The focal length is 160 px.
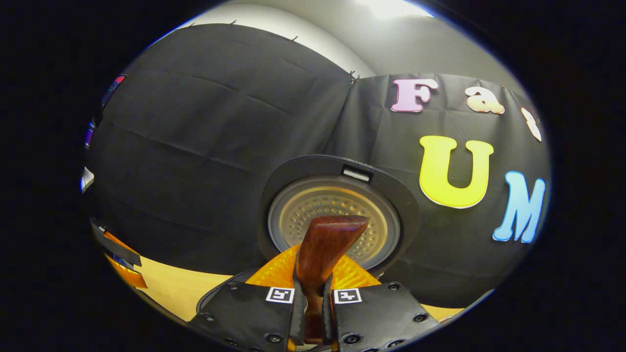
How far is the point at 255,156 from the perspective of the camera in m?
0.819

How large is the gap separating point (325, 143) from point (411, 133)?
45.4cm

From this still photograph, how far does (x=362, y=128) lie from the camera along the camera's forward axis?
74.5 centimetres

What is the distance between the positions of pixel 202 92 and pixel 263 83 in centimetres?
35.7

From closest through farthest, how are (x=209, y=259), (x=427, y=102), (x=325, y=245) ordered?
(x=325, y=245) < (x=427, y=102) < (x=209, y=259)

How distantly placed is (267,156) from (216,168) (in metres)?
0.298

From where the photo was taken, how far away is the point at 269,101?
2.529 ft

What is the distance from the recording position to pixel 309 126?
844 mm

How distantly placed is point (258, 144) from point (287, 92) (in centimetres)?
42.5

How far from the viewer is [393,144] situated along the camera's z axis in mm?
641

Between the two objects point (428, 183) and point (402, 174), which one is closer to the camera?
point (428, 183)

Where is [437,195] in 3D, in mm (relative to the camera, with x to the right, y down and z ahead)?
(472, 70, 461)

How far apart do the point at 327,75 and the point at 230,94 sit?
0.726m

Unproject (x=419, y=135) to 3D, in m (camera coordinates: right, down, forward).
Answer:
(0.490, -0.235, 0.584)

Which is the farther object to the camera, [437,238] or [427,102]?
[427,102]

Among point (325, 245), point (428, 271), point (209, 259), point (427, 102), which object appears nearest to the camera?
point (325, 245)

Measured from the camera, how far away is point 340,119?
0.830 metres

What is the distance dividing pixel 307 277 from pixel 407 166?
66.6cm

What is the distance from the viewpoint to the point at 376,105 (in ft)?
2.408

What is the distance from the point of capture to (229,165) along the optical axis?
0.749 metres

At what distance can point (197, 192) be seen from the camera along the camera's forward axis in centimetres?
64.9

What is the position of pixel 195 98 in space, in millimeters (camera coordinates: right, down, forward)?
(-603, -466, 509)

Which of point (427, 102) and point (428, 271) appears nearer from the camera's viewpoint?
point (428, 271)
